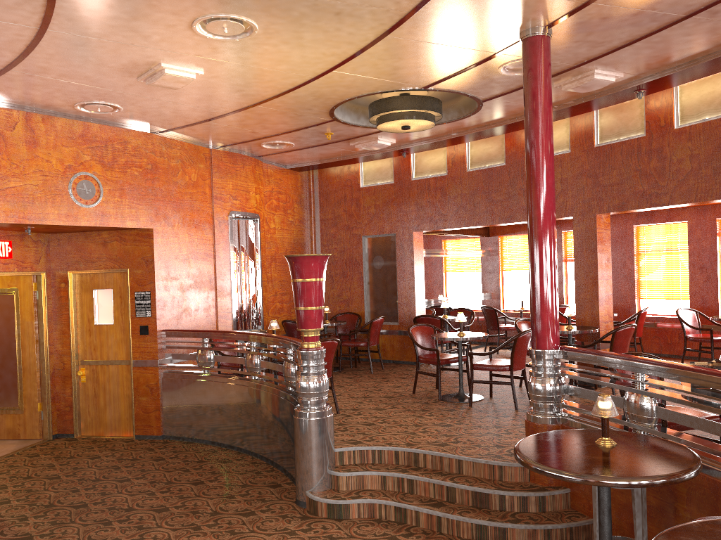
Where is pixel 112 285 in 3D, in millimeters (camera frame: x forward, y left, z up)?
(7412, 2947, -77)

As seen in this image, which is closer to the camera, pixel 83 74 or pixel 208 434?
pixel 83 74

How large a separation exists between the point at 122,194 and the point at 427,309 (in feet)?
16.8

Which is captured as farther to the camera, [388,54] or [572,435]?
[388,54]

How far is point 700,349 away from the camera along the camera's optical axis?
8.63 metres

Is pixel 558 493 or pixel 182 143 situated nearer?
pixel 558 493

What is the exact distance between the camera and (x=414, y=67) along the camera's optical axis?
17.5 feet

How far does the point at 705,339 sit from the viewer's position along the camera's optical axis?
8.15m

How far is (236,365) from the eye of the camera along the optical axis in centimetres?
706

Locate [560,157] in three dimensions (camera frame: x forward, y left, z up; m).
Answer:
(7.74, -2.47, 1.51)

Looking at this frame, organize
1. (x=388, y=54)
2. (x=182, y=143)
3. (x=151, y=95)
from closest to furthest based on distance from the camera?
1. (x=388, y=54)
2. (x=151, y=95)
3. (x=182, y=143)

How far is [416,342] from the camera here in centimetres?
721

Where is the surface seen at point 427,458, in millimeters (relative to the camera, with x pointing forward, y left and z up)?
(5032, -542, -1454)

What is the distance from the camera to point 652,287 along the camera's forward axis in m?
9.72

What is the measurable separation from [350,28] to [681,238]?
22.9ft

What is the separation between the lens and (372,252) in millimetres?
10114

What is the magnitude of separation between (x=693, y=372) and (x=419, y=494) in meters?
2.25

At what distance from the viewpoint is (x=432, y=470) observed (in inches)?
196

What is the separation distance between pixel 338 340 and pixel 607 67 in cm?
359

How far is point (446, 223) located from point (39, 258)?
5.38 m

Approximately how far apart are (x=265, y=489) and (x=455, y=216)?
5.04 m

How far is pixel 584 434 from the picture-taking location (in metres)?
3.33

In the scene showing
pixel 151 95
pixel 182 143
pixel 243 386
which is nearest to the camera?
pixel 151 95
